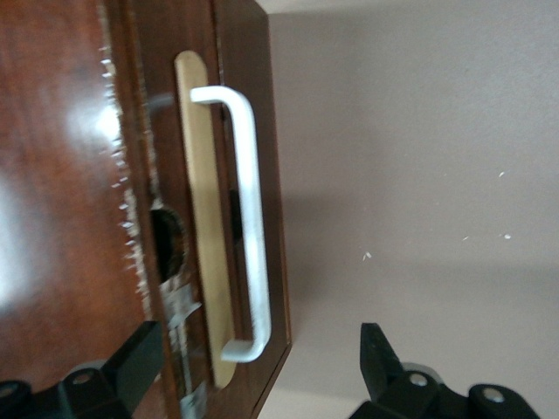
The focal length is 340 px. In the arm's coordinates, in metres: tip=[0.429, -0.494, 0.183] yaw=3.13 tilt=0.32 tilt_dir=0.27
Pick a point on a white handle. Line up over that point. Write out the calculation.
White handle: at (238, 351)
Spot straight below the gripper: (330, 242)
Error right in the picture ≈ -0.031 m
Error up in the picture ≈ -0.031 m
Picture right, in the arm's axes = (cos(yaw), sin(yaw)) = (cos(3.13), sin(3.13)) = (-1.000, 0.012)
Picture up, in the arm's axes = (-sin(yaw), cos(yaw)) = (-0.012, -1.000)
Move = error right × picture right + error up × picture up = -0.031 × (-1.000, 0.012) + (-0.031) × (-0.012, -1.000) = (0.031, 0.031) m
Goal = tip + move = (0.429, -0.494) + (0.031, 0.031) = (0.460, -0.463) m
Distance to move = √(0.031² + 0.031²) = 0.044 m
Lined up already (within 0.02 m)? 0.044 ≥ 0.02, so no
